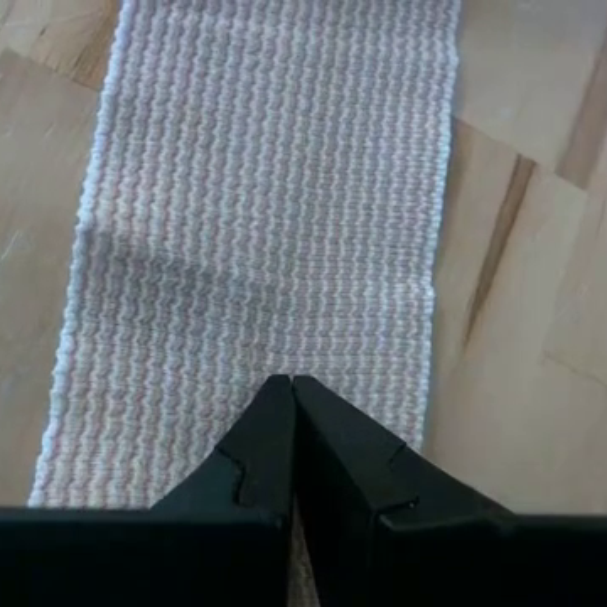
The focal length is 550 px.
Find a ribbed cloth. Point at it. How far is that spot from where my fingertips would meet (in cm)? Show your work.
Where the fingertips would meet: at (285, 403), depth ≈ 11.0 cm
Ribbed cloth: at (258, 218), depth ≈ 10.6 cm
Forward = object depth − fingertip depth = 10.6 − 11.0 = -0.4 cm
Right of the fingertips ≈ -0.5 cm
Down from the fingertips ≈ -3.6 cm
Total distance = √(forward² + right² + down²) = √((-0.4)² + (-0.5)² + (-3.6)²) = 3.7 cm
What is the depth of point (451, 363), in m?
0.11
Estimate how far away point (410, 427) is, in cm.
10.8
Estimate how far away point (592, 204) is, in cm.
12.3
